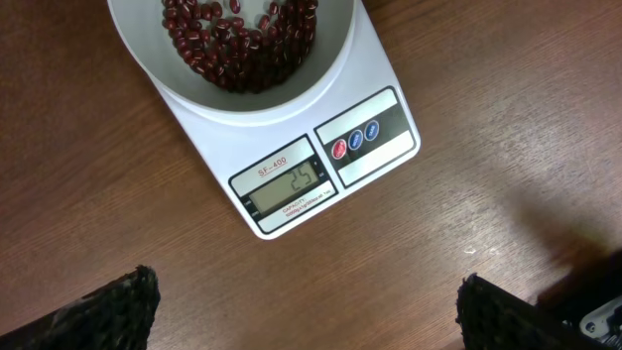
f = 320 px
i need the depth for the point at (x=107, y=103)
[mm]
237 millimetres.
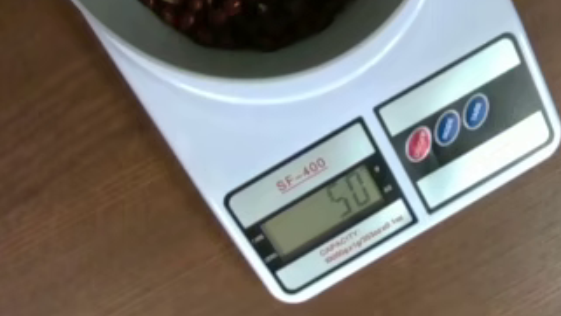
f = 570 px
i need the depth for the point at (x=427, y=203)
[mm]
248 millimetres.
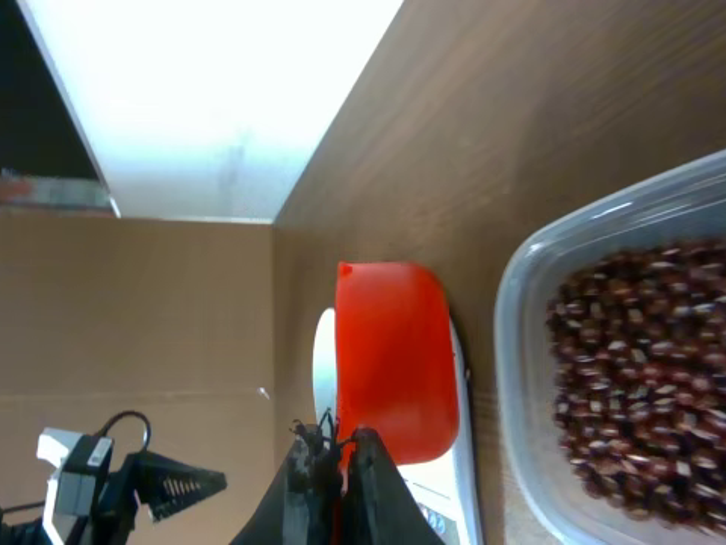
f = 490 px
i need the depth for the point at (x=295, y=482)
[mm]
69 millimetres.
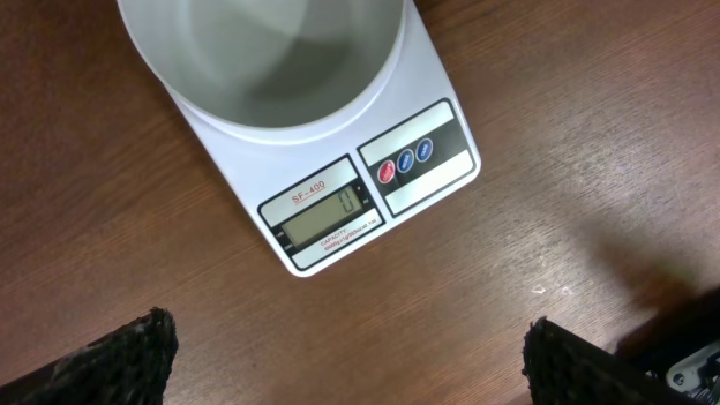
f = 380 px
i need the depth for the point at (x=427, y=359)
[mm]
302 millimetres.
